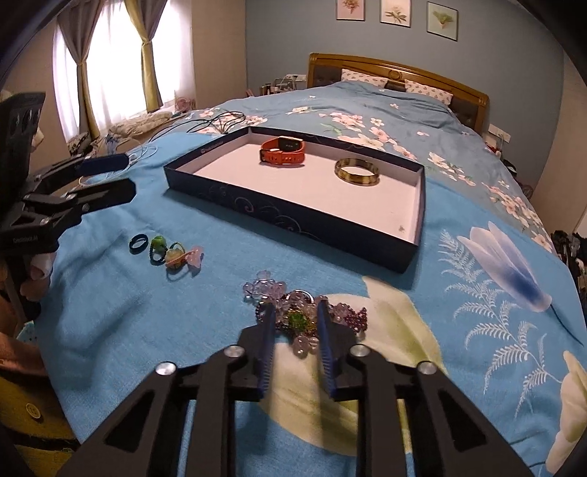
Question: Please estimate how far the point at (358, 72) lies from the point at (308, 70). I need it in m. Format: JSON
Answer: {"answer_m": 0.629}

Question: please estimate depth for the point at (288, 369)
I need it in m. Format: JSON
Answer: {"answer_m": 0.119}

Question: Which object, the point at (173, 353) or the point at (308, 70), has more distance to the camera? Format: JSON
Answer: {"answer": "point at (308, 70)"}

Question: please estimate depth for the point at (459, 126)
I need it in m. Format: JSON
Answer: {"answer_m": 1.163}

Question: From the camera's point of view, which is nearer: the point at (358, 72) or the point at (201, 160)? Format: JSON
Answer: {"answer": "point at (201, 160)"}

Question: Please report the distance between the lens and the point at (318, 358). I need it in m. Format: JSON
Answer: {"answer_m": 0.124}

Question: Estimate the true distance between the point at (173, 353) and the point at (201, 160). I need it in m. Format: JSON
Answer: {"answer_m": 0.270}

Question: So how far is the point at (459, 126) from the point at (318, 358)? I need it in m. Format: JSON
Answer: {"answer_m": 1.930}

